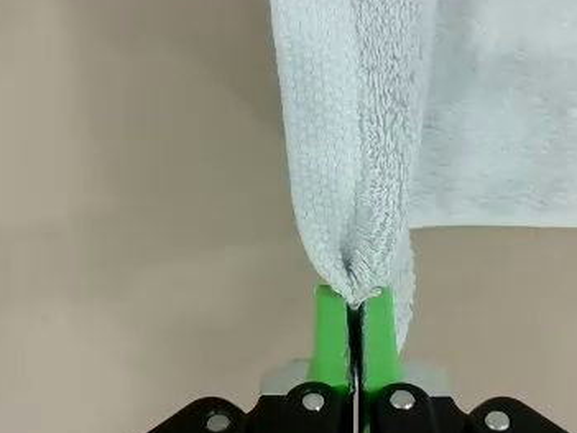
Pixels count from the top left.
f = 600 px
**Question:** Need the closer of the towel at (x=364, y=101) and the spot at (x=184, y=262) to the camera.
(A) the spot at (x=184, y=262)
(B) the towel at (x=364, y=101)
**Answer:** B

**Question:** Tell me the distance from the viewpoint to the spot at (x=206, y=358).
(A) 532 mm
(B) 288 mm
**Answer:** B

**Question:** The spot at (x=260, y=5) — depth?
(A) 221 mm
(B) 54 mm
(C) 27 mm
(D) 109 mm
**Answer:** A

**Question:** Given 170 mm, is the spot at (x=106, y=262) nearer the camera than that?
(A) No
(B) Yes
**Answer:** A

